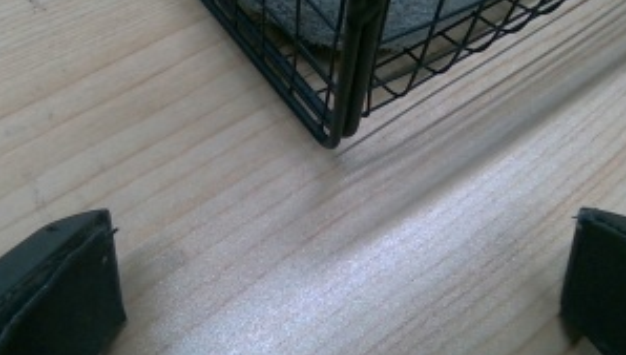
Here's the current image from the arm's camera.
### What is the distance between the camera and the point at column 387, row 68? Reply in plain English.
Relative to the camera, the point at column 387, row 68 sits at a depth of 0.134 metres.

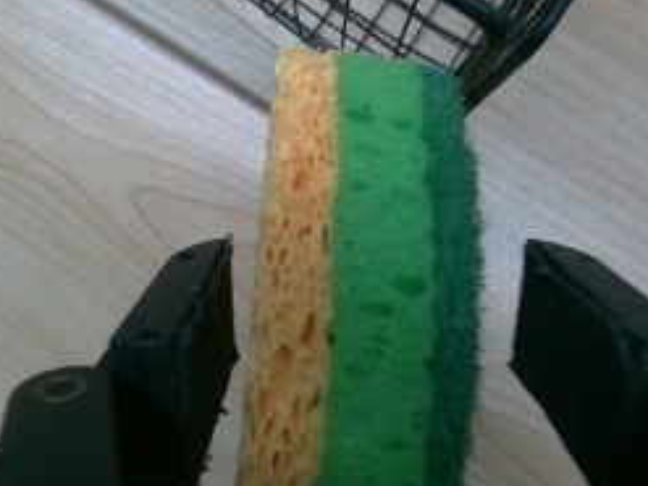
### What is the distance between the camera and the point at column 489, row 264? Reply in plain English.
Relative to the camera, the point at column 489, row 264 sits at a depth of 0.164 metres.

